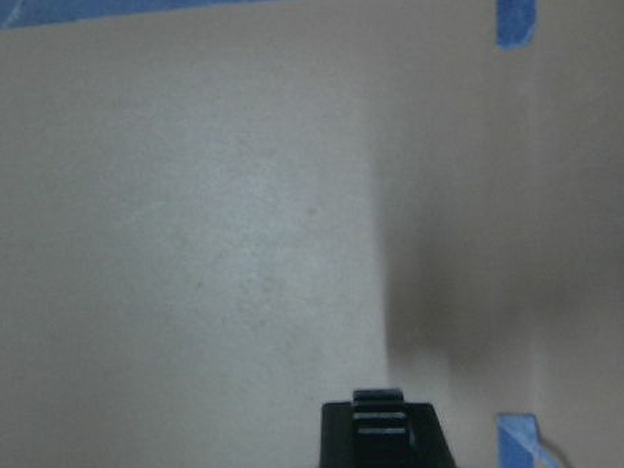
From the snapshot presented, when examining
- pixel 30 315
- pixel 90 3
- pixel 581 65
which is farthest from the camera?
pixel 30 315

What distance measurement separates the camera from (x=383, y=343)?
183 millimetres

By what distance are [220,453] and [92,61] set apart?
4.91 inches

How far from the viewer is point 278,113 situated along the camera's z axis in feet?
0.573

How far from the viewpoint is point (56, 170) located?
0.191m

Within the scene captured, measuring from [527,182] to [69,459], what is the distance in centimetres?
16.9

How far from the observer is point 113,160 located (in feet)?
0.613

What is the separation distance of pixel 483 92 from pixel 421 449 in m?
0.090

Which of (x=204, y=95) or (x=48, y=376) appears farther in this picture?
(x=48, y=376)

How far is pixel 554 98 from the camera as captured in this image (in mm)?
160

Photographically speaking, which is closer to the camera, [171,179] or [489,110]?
[489,110]

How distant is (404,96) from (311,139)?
0.028 meters

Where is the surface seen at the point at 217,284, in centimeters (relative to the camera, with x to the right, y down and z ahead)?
(-2.8, 1.5, 18.9)

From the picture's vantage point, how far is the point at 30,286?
0.660 feet

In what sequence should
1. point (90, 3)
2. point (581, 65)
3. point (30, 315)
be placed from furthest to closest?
point (30, 315) > point (90, 3) > point (581, 65)

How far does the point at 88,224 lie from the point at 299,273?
0.066m

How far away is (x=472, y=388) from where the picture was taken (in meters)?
0.181

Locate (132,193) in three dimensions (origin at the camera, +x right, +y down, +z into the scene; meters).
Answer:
(-0.053, -0.012, 0.188)

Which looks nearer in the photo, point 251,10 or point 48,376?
point 251,10

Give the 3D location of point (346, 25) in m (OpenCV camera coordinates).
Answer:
(0.009, -0.056, 0.166)

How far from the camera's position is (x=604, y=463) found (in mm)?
178

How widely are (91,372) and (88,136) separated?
0.075 meters

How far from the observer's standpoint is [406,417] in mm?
146
